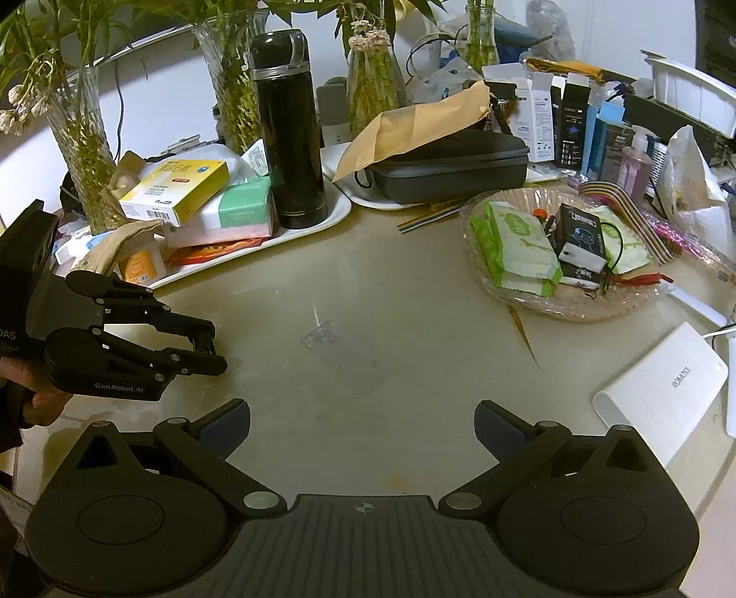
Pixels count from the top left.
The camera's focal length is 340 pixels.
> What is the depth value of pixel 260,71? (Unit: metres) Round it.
Close to 0.28 metres.
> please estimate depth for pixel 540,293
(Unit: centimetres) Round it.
It's roughly 28 centimetres from the lens.
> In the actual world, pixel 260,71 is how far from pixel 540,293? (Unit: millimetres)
Just about 353 millimetres.
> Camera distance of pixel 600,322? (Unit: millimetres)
It's roughly 264 millimetres from the lens.
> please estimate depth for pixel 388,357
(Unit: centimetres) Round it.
That's 26 centimetres.
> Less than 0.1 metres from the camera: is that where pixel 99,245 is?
no
